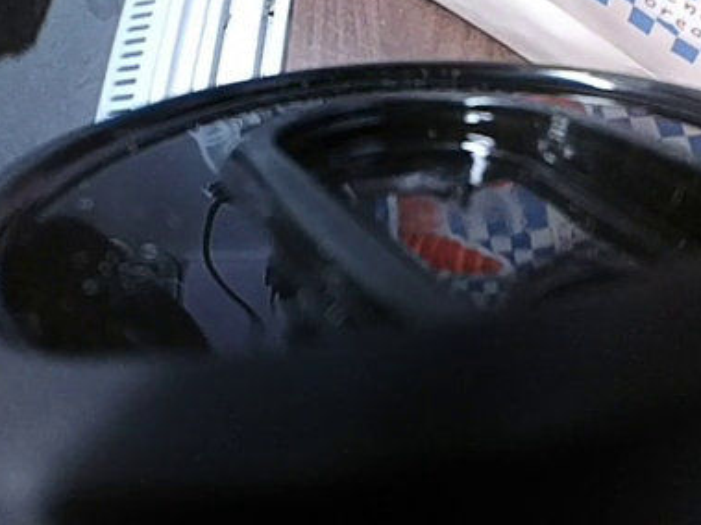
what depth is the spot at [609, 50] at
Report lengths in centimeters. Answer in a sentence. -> From where the picture was taken, the spot at [609, 50] is about 27.8 centimeters away.
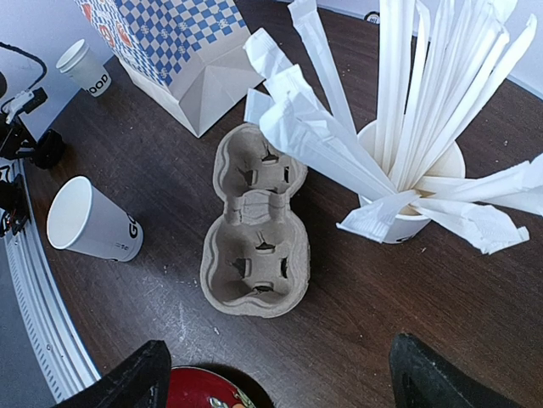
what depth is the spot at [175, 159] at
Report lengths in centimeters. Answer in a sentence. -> From where the picture was taken, the spot at [175, 159] is about 40.1 centimeters away.
